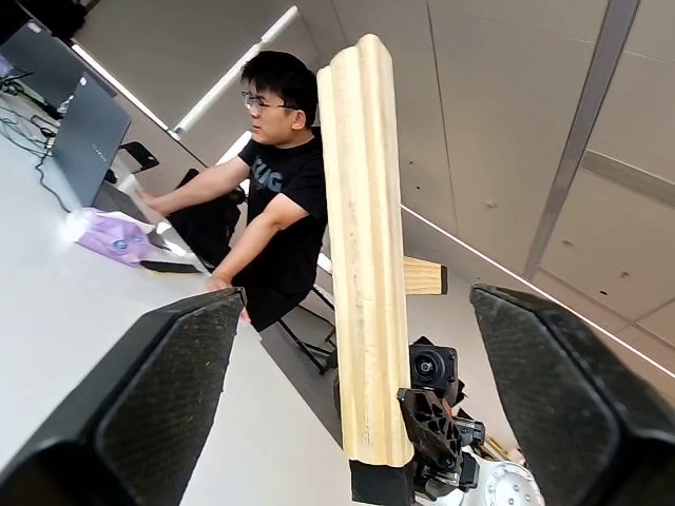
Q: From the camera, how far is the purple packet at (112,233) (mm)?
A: 623 millimetres
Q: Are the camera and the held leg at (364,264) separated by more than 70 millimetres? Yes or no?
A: Yes
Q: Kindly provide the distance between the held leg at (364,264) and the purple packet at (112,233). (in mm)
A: 663 millimetres
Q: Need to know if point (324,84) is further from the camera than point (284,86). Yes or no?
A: No
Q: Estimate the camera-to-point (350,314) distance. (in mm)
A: 163 millimetres
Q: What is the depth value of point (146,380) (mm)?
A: 57 millimetres
